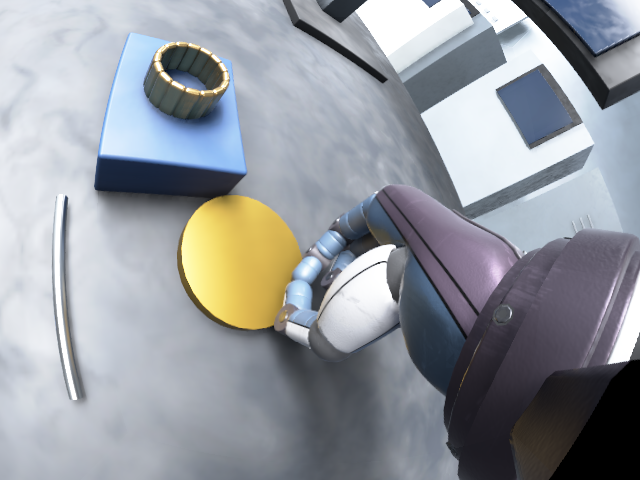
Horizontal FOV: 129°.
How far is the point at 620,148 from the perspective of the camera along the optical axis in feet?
5.240

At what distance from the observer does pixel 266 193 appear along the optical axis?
0.172 meters

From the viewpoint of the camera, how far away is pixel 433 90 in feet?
6.265

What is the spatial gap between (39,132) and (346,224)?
16.3 centimetres

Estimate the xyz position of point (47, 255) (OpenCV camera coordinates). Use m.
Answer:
(-0.108, 0.006, 0.076)

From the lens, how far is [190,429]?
0.303 ft

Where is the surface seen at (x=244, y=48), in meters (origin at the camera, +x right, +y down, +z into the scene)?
(-0.069, -0.175, 0.213)

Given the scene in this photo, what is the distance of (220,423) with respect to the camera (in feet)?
0.335

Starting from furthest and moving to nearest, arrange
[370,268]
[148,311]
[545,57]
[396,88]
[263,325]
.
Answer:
[545,57]
[396,88]
[263,325]
[148,311]
[370,268]

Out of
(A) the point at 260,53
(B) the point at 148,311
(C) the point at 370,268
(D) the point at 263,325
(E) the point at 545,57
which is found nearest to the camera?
(C) the point at 370,268

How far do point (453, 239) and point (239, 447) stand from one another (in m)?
0.123

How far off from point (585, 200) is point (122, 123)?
1.742 meters

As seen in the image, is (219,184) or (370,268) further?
(219,184)

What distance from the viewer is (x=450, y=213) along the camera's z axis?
83mm

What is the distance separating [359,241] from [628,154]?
3479 mm

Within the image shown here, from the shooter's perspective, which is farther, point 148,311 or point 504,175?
point 504,175

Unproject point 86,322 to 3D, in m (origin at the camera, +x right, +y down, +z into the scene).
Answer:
(-0.090, 0.032, 0.081)

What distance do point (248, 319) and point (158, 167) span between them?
0.078 metres

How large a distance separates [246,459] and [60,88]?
21.1cm

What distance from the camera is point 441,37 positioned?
147.4 cm

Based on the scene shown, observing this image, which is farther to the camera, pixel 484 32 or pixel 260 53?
pixel 484 32

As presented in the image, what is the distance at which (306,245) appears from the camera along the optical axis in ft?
0.590

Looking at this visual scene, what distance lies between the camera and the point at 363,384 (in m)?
0.169
